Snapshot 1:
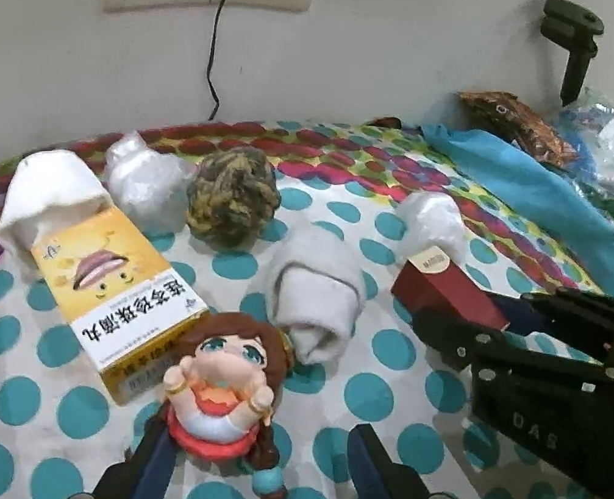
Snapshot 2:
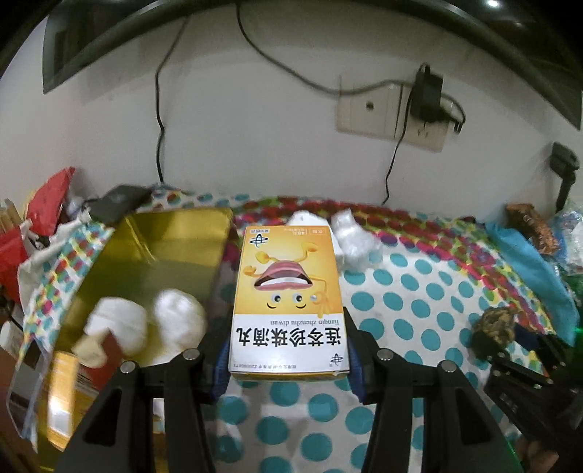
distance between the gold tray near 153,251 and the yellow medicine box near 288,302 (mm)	238
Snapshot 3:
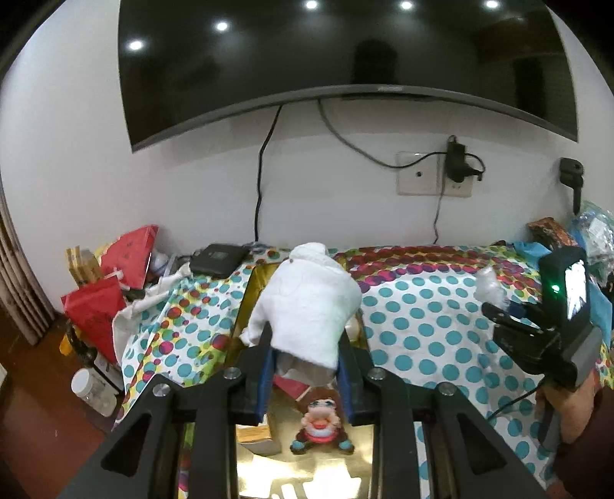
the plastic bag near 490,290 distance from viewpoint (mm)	240
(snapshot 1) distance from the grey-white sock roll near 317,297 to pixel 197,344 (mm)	51
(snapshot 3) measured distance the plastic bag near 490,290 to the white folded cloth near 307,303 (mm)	281
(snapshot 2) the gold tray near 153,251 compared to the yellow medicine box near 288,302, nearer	yellow medicine box
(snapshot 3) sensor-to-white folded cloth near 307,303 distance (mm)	107
